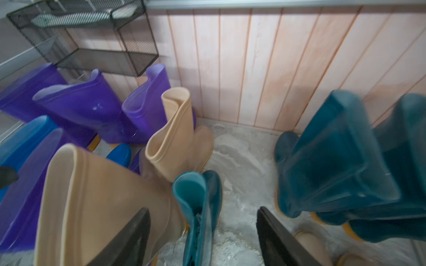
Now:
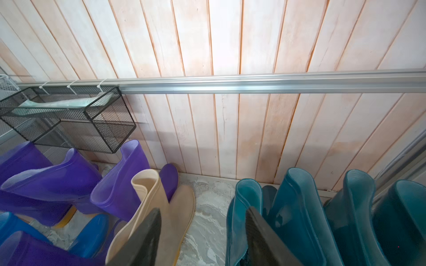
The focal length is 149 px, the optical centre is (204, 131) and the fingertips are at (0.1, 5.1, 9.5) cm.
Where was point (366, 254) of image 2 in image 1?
[420, 167]
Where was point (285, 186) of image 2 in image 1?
[325, 109]
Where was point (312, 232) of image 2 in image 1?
[355, 142]
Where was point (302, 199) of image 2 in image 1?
[345, 117]
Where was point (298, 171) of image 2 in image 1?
[343, 93]
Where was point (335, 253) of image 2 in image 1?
[381, 157]
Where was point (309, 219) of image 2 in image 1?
[352, 132]
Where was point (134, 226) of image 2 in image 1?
[167, 133]
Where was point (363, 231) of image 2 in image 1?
[419, 145]
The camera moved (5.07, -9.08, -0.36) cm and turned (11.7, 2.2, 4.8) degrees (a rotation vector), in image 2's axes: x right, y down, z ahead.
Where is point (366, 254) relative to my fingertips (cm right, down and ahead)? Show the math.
Match in image 1: (420, 167)
Lens distortion: small, but non-square pixels can throw off triangulation
Depth ≈ 18.3 cm
Right of the camera ≈ 19.9 cm
Down from the camera ≈ 14.1 cm
From the fingertips = (right, down, depth) − fingertips = (19.9, 14.1, 18.3) − (0.1, 5.1, 9.5) = (19.8, 9.0, 8.8) cm
Would closing now pinch that exact spot? no
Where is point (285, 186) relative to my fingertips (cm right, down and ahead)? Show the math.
Match in image 1: (325, 109)
Lens distortion: small, but non-square pixels can throw off triangulation
Depth ≈ 28.0 cm
Right of the camera ≈ 15.4 cm
Down from the camera ≈ 9.8 cm
From the fingertips = (right, down, depth) − fingertips = (15.4, 9.8, 28.0) − (0.1, 5.1, 9.5) = (15.3, 4.7, 18.5) cm
Would closing now pinch that exact spot? no
